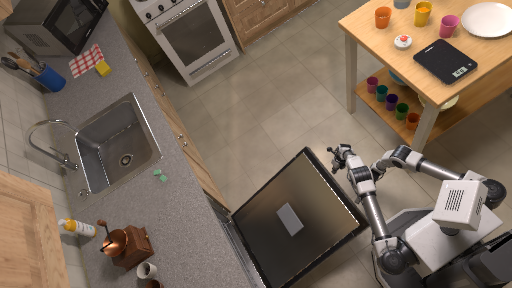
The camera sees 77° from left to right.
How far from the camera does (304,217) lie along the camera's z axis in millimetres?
1905

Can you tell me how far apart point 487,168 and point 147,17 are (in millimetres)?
2475

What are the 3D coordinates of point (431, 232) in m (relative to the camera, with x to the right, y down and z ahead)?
(0.684, 0.345, 1.259)

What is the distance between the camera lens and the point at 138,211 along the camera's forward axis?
1.514 meters

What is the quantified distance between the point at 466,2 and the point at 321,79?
1.223 m

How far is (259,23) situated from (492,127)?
1.956 m

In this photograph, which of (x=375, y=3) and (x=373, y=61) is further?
(x=373, y=61)

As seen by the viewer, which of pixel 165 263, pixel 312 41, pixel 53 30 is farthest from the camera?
pixel 312 41

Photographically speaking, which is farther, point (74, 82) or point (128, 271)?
point (74, 82)

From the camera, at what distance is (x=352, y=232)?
1.757 meters

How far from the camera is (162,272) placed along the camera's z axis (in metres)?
1.352

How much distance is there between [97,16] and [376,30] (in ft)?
6.095

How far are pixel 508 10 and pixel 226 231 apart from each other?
1.868 m

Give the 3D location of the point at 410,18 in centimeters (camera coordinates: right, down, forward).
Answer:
(77.7, -63.1, 162.4)

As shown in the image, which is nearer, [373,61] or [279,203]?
[279,203]

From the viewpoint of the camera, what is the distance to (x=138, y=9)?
7.352 ft

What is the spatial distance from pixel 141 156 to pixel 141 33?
1637mm

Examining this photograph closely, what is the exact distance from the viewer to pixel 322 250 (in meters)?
1.805

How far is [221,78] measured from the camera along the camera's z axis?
117.56 inches

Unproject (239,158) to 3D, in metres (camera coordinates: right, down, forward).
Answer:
(-0.131, 0.115, 2.555)

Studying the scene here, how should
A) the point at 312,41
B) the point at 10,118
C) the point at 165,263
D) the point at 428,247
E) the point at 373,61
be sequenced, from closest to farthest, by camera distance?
the point at 428,247 → the point at 165,263 → the point at 10,118 → the point at 373,61 → the point at 312,41

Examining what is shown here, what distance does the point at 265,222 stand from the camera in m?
2.041

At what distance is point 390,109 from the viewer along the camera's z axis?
205.9 cm
